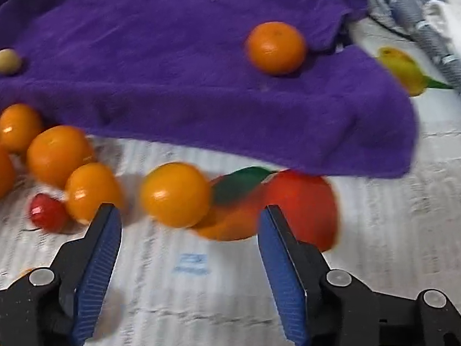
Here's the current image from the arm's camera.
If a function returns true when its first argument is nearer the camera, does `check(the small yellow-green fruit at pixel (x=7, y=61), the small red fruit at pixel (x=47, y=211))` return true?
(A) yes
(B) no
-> B
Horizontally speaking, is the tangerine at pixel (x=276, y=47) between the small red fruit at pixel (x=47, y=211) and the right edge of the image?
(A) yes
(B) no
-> A
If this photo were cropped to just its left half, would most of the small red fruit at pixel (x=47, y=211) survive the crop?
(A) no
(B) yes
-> B
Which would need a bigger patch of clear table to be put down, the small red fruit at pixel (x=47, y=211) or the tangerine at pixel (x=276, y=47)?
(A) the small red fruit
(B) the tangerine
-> B
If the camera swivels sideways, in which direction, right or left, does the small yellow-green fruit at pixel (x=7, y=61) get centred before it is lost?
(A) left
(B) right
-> A
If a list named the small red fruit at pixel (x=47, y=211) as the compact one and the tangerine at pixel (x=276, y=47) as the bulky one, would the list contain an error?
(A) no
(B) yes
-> A
